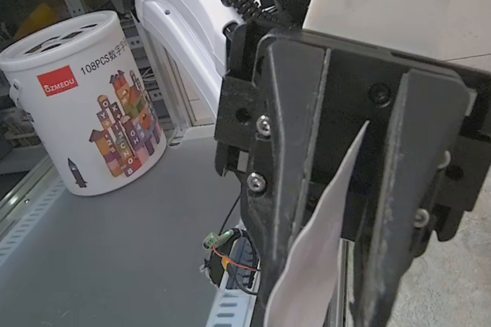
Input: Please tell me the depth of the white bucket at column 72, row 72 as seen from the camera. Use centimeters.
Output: Approx. 61.6 cm.
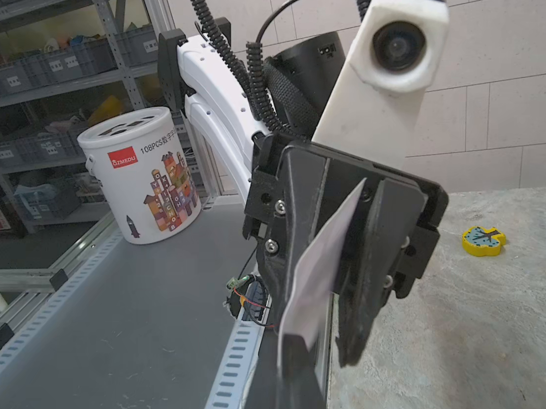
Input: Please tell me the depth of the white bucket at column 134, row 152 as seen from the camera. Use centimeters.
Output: Approx. 61.8 cm.
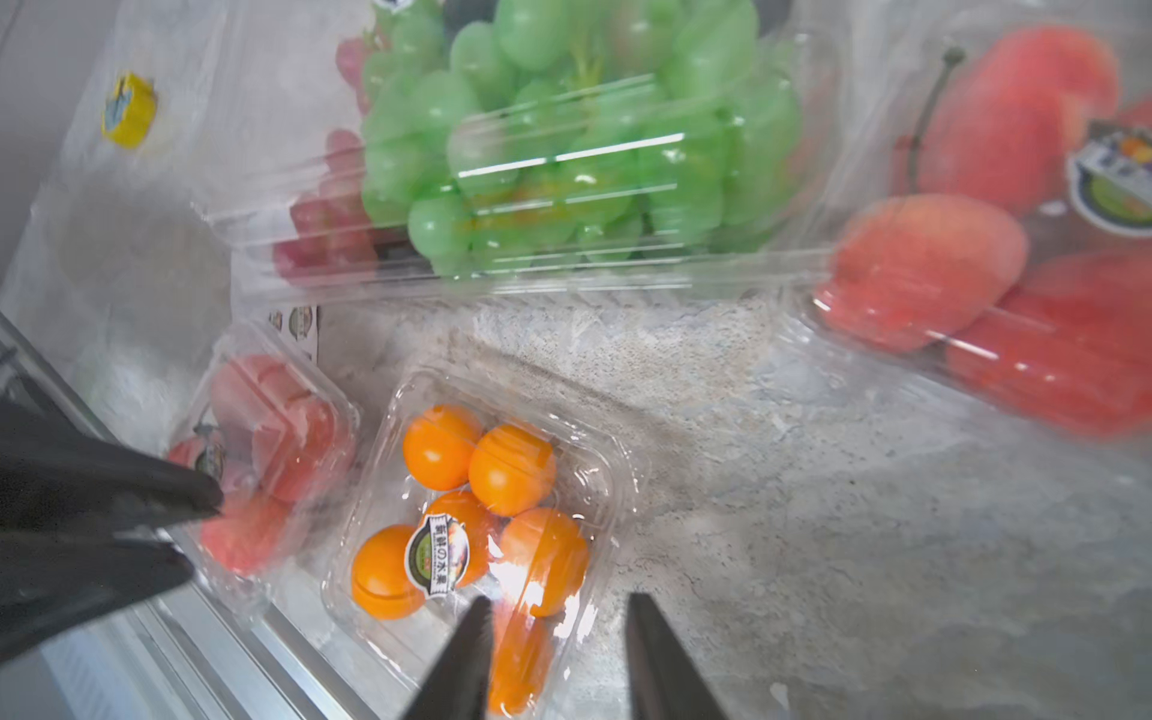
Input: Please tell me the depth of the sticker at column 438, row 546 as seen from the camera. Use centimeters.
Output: Approx. 15.0 cm.
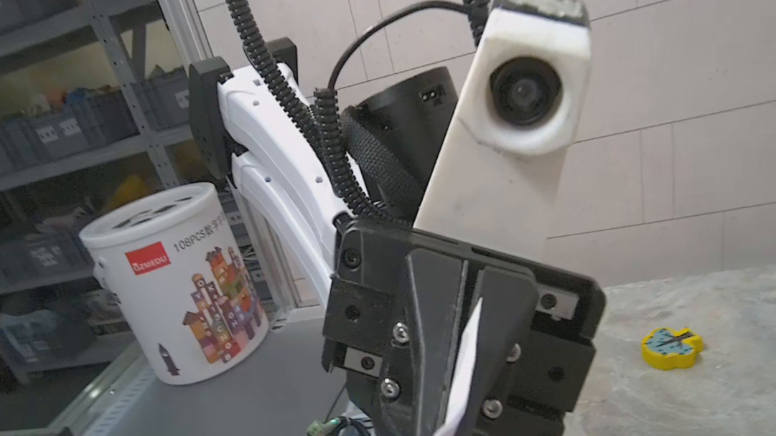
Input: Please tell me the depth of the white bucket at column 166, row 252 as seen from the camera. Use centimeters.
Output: Approx. 61.7 cm.
